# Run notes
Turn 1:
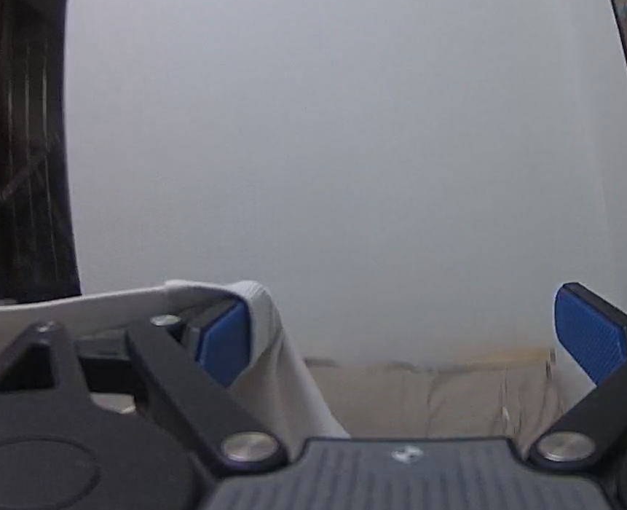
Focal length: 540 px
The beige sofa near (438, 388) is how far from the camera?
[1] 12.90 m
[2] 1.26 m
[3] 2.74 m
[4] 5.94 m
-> 2
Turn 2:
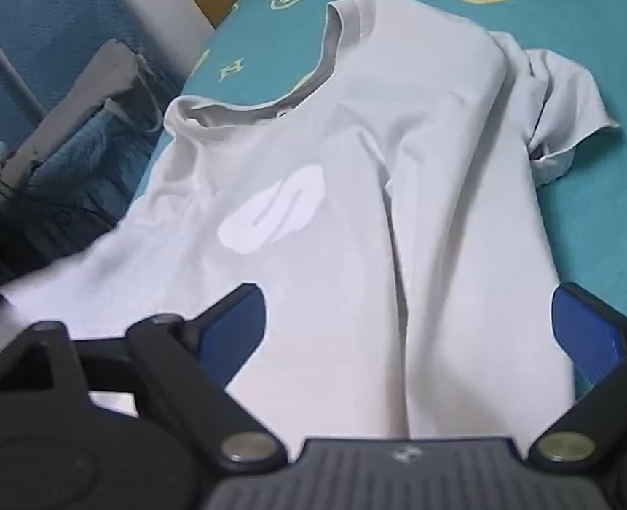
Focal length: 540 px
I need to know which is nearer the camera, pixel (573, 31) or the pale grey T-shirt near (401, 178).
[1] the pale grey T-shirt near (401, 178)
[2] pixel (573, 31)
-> 1
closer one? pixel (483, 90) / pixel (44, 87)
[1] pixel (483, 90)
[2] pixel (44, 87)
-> 1
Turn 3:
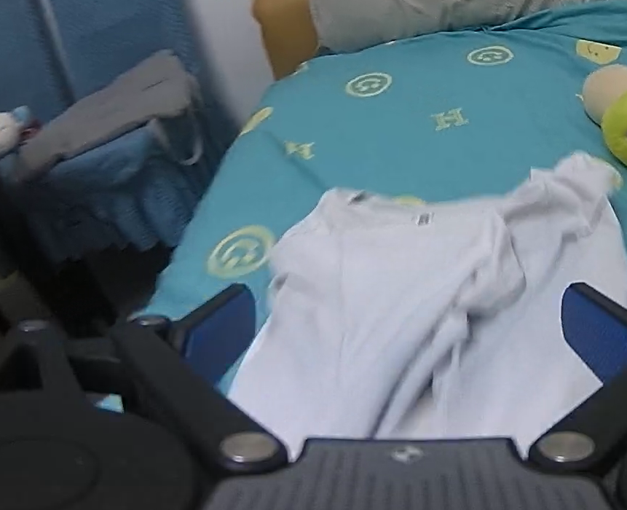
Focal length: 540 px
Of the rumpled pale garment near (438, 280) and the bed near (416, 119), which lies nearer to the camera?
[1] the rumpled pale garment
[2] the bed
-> 1
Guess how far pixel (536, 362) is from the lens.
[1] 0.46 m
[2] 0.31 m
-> 2
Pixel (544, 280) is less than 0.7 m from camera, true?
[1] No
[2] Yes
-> 2
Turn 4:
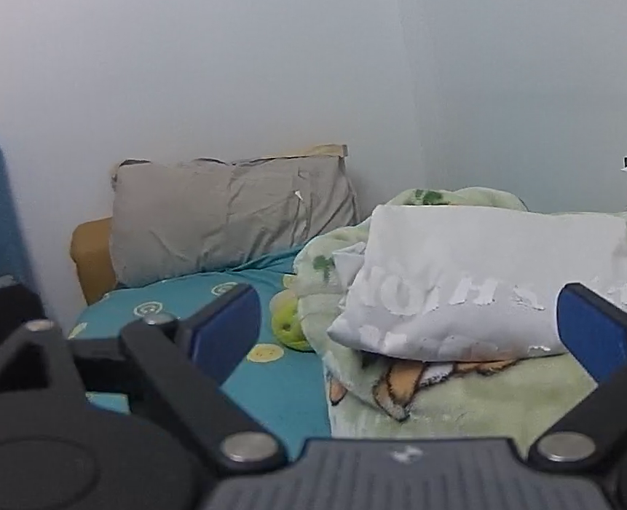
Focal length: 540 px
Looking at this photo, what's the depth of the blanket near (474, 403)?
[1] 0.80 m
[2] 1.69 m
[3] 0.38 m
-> 3
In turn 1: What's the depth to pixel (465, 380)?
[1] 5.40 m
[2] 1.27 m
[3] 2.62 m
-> 2
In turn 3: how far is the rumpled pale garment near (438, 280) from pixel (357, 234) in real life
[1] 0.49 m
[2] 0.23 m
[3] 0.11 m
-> 3
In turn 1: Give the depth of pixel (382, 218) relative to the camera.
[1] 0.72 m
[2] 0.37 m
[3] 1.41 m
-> 3
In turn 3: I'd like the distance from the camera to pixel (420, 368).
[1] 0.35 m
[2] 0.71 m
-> 1
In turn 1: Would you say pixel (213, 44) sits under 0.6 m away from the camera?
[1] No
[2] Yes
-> 1
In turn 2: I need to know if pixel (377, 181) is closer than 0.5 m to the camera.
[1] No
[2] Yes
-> 2
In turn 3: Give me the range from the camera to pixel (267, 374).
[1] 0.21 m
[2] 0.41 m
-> 2
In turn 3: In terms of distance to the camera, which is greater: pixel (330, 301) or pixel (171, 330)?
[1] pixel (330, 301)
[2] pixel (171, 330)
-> 1
